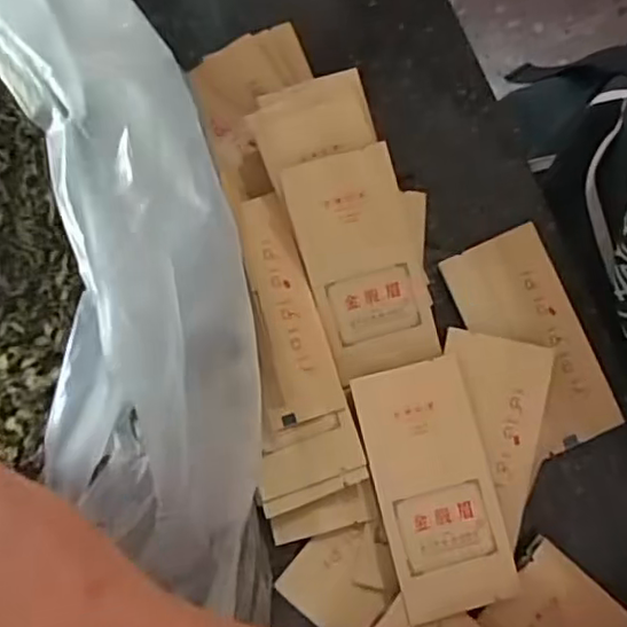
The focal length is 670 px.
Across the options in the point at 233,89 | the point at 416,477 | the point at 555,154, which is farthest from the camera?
the point at 555,154

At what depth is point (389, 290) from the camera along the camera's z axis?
322 mm

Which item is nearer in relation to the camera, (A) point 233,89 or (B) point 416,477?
(B) point 416,477

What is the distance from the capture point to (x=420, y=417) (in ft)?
1.042

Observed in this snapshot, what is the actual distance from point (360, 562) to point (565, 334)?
0.149m

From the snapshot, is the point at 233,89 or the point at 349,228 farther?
the point at 233,89

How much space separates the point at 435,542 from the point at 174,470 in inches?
5.38

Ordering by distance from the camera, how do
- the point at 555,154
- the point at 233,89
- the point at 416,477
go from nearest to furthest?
the point at 416,477 < the point at 233,89 < the point at 555,154

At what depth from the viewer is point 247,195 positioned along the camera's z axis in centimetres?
34.2

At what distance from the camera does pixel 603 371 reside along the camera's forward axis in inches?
12.92

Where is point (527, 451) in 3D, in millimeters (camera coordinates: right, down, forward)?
(103, 65, 319)

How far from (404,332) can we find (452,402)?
0.133 ft

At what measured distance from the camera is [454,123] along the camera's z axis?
1.177 feet

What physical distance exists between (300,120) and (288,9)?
0.105 meters

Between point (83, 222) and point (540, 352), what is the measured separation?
0.708 ft

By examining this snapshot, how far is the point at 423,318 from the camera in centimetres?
32.8

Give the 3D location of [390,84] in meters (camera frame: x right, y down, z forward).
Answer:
(0.043, -0.129, 0.367)

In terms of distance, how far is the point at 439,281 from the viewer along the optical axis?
1.142 feet

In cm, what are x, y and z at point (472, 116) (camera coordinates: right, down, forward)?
(8.8, -10.8, 35.7)

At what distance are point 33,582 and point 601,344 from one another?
0.272 m

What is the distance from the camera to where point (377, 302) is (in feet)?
1.062

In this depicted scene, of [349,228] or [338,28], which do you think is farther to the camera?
[338,28]

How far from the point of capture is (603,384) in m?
0.327
